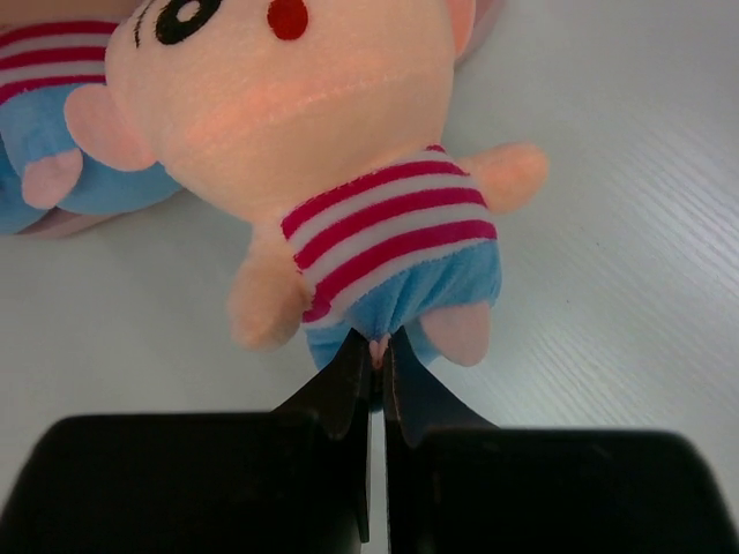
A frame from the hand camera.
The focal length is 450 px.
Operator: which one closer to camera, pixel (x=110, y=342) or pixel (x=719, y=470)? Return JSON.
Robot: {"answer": "pixel (x=719, y=470)"}
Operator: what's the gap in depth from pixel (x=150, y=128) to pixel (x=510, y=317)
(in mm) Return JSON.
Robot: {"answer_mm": 99}
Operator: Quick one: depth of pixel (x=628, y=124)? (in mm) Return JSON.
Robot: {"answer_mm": 214}
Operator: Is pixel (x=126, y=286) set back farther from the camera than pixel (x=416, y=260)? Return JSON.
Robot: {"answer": true}
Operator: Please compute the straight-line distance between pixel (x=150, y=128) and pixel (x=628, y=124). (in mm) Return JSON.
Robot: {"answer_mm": 207}
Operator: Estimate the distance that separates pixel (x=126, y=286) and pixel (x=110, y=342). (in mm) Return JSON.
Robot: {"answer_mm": 38}
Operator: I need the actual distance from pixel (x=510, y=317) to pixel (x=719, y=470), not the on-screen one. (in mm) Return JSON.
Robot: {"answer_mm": 112}
